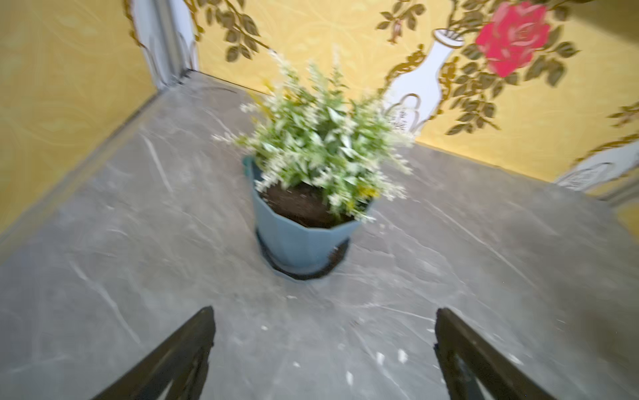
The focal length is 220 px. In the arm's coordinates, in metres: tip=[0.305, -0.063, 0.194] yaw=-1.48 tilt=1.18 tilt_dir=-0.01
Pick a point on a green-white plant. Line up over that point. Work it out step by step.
Green-white plant: at (305, 238)
Spot straight below the gripper: (277, 363)
Offset right in the picture ~ 0.004 m
Offset up in the picture ~ 0.079 m
Picture right, in the arm's axes = (cos(yaw), sin(yaw)) = (cos(-1.48), sin(-1.48)) = (0.091, -0.996)
Picture up, in the arm's axes = (-sin(yaw), cos(yaw)) = (0.996, 0.091)
Move = offset right * picture right + offset up * picture up = 0.004 * (0.091, -0.996) + 0.079 * (0.996, 0.091) = (0.079, 0.003) m
Target = tip + move = (0.305, -0.063) + (0.079, 0.003) = (0.384, -0.060) m
Length of the move = sqrt(0.079**2 + 0.003**2) = 0.079 m
Lined up to begin with (within 0.02 m)? 0.079 >= 0.02, so no
